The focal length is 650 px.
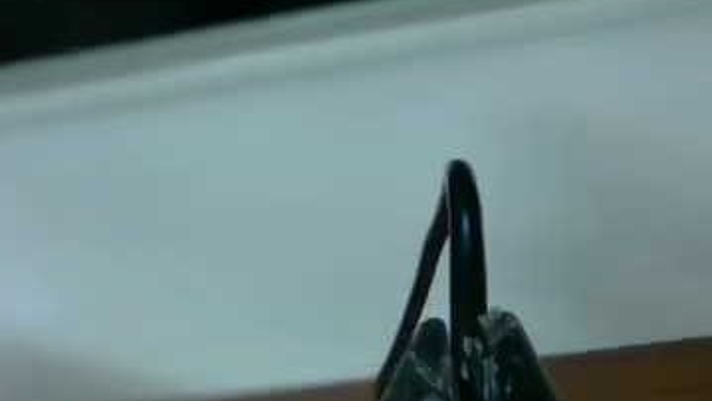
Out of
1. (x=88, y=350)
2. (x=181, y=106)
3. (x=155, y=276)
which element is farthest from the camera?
(x=88, y=350)

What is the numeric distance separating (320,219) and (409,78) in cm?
14.8

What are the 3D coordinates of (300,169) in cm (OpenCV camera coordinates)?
(-3.9, -2.4, 49.0)

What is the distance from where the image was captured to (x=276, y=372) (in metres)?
0.67

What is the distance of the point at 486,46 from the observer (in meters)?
0.41

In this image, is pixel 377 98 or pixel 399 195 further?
pixel 399 195

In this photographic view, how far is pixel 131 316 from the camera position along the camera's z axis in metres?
0.62

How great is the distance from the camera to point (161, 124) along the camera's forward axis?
1.559 feet

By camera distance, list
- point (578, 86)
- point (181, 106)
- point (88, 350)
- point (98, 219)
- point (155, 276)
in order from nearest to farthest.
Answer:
point (578, 86), point (181, 106), point (98, 219), point (155, 276), point (88, 350)

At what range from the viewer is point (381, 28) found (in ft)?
1.38

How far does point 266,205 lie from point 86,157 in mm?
133

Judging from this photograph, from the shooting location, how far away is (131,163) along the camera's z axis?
501 mm

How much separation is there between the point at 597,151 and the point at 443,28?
149 millimetres

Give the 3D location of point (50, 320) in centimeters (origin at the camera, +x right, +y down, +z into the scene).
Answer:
(-27.1, 10.6, 63.5)

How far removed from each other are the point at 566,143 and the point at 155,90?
0.29 m

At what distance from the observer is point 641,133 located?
44.0 cm

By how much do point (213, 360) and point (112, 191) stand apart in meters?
0.22

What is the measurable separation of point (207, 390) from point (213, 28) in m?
0.39

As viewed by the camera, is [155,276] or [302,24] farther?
[155,276]

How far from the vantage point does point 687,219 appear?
49.0 centimetres

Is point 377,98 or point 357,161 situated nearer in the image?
point 377,98

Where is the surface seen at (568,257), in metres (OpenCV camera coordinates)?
(0.180, 0.048, 0.529)

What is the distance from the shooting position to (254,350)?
647 mm
